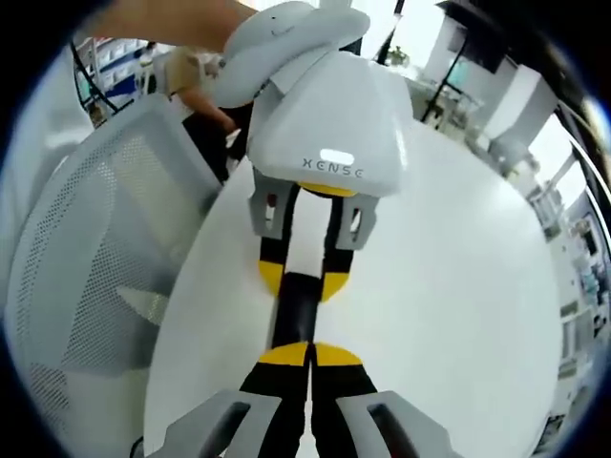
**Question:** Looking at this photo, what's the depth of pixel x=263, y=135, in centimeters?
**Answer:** approx. 5.7 cm

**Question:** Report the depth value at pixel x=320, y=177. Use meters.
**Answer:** approx. 0.063 m

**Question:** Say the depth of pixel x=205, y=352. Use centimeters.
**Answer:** approx. 16.1 cm

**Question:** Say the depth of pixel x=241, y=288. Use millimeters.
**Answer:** approx. 197 mm

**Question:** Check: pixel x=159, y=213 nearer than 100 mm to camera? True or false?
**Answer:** false

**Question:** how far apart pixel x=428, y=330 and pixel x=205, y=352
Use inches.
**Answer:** approx. 10.0 in

